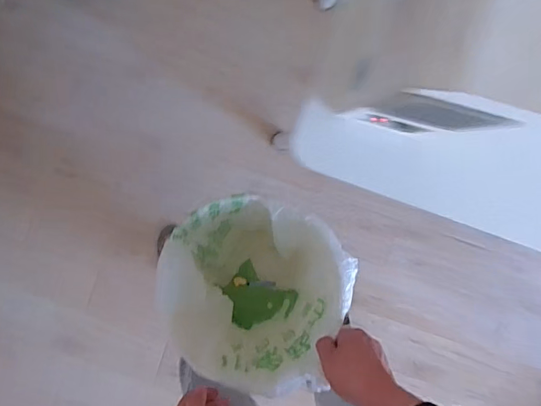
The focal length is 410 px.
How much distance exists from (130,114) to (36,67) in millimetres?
364

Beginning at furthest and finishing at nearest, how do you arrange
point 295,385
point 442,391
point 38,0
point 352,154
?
point 442,391, point 38,0, point 295,385, point 352,154

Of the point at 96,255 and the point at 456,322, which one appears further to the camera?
the point at 456,322

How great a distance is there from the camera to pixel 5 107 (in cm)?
121.8

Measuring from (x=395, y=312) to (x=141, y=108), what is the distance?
0.996 metres

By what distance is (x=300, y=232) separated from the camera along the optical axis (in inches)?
25.17

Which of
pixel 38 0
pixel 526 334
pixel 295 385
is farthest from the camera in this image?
pixel 526 334

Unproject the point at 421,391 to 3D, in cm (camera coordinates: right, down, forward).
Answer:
(43.2, 55.5, 135.1)

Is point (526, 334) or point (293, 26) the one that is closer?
point (293, 26)

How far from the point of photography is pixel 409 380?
134.3 cm

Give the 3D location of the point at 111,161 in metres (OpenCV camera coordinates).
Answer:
(-0.499, -0.130, 1.196)

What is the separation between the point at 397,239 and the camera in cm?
136.1

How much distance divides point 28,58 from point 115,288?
31.25 inches

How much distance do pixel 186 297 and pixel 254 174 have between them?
29.35 inches

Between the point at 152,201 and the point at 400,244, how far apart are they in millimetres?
791

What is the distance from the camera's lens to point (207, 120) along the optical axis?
1255 millimetres

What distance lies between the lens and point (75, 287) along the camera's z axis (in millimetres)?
1308

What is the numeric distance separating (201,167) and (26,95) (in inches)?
25.13

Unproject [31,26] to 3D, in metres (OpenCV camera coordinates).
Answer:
(-0.728, -0.538, 1.099)

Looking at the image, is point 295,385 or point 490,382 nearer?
point 295,385

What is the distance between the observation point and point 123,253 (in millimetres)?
1272

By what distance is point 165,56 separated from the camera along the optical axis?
1140 millimetres

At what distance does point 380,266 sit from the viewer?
1.337 m
